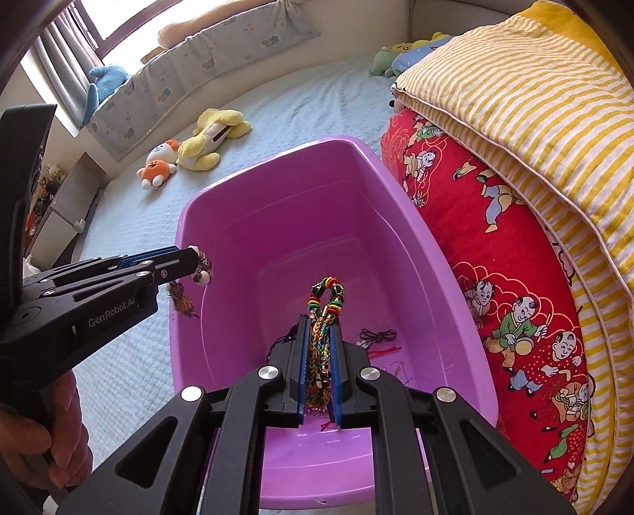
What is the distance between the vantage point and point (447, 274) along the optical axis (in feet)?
0.549

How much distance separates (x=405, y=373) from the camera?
30.0 cm

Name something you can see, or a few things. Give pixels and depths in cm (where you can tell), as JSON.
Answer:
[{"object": "red string", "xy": [384, 352]}, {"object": "yellow striped blanket", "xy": [515, 99]}, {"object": "red printed quilt", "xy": [495, 246], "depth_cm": 16.4}, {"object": "purple plastic bin", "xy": [277, 166], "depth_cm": 28.1}, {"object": "braided multicolour bracelet", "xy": [327, 301]}]

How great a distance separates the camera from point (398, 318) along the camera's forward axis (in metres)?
0.326

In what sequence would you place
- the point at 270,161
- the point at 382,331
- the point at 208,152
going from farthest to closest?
the point at 208,152, the point at 382,331, the point at 270,161

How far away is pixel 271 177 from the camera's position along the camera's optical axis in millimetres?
292

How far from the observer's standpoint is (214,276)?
29.7cm

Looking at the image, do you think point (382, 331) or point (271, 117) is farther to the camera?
point (271, 117)

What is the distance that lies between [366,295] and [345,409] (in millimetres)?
306

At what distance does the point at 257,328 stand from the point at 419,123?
383 mm

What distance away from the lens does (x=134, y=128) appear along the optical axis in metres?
0.748

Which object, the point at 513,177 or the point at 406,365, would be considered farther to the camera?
the point at 406,365

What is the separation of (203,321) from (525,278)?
0.311 m

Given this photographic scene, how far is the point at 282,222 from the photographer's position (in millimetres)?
358

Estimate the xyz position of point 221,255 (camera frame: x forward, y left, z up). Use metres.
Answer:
(0.331, 0.139, 0.022)

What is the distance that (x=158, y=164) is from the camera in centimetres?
61.6

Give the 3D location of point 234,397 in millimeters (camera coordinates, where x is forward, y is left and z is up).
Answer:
(63, 25, -38)

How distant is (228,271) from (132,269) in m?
0.245
